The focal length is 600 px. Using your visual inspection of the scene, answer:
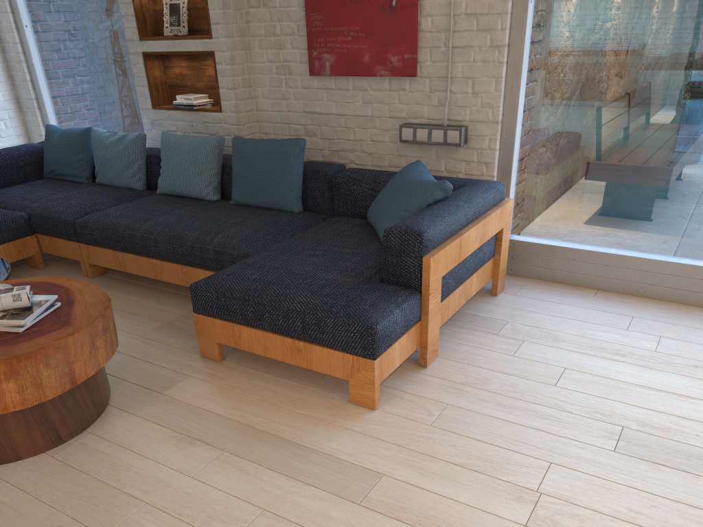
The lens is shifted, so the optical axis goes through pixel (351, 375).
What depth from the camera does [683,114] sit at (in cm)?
295

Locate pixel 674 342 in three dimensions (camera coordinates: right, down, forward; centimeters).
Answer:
(158, -16, 292)

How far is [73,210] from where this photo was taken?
152 inches

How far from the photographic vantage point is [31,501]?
209 centimetres

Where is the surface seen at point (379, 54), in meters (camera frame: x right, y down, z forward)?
(0.16, -1.86, 3.48)

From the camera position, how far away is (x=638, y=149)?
3.12 meters

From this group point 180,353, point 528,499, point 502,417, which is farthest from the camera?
point 180,353

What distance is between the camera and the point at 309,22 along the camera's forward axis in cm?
361

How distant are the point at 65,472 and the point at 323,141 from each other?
2735mm

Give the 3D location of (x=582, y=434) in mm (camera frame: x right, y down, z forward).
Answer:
(892, 228, 2311)

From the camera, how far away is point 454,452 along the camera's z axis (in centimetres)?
224

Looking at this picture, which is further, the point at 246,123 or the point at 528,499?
the point at 246,123

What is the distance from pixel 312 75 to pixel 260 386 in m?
2.21

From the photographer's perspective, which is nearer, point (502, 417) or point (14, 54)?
point (502, 417)

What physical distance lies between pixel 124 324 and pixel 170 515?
165 cm

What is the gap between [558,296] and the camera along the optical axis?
3440 mm

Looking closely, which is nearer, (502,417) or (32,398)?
(32,398)

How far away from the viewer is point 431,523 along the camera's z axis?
1930mm

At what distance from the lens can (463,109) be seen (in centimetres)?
340

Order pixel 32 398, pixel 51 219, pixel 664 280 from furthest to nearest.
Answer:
1. pixel 51 219
2. pixel 664 280
3. pixel 32 398

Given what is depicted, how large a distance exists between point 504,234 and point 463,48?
1030 millimetres

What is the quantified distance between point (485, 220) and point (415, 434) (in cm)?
126

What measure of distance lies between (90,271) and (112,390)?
5.07 ft
